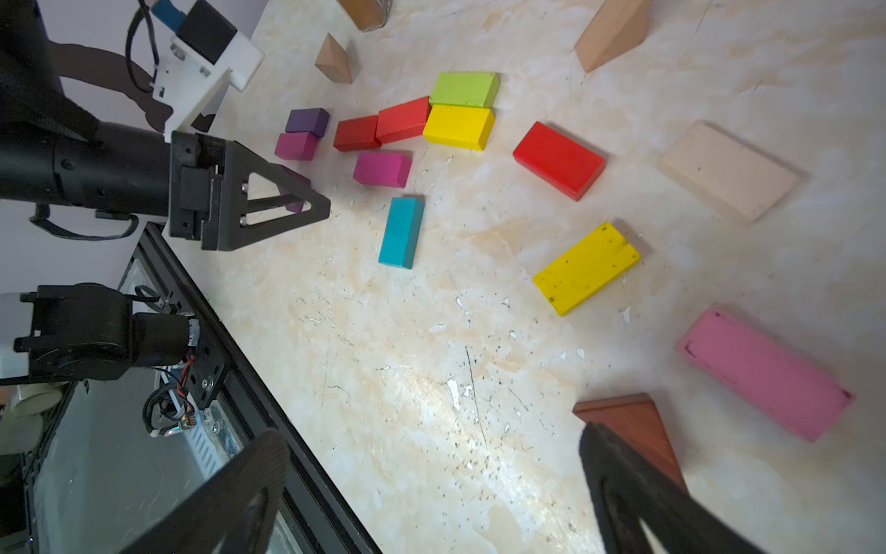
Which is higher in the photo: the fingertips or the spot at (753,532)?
the fingertips
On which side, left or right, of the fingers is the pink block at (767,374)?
right
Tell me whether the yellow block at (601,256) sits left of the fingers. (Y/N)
N
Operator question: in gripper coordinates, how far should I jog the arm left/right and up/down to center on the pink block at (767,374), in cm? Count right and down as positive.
17.0, 2.9
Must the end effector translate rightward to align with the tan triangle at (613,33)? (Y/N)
Y
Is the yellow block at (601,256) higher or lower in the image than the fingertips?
higher
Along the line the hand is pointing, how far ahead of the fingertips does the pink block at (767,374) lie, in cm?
5.7
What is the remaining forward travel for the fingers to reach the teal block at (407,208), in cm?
21.9
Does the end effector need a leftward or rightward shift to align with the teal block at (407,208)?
left
